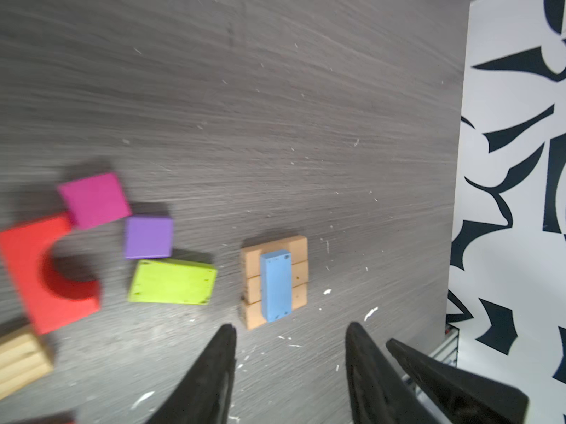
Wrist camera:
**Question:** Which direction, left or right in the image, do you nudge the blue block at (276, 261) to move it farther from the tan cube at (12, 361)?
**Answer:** right

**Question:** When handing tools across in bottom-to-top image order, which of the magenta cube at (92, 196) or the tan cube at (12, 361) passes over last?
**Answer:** the magenta cube

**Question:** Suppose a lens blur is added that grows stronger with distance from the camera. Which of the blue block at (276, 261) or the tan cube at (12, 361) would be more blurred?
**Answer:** the blue block

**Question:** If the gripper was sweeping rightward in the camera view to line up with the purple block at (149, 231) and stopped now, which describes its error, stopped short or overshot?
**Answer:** overshot

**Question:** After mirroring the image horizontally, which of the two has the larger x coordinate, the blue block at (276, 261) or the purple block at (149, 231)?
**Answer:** the purple block

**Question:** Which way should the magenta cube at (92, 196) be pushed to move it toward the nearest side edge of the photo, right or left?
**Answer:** left

